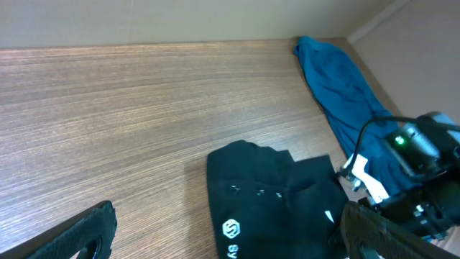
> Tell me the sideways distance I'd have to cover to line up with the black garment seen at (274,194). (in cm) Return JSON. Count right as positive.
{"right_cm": 6.7}
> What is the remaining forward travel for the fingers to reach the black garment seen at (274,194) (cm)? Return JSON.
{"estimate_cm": 20.5}
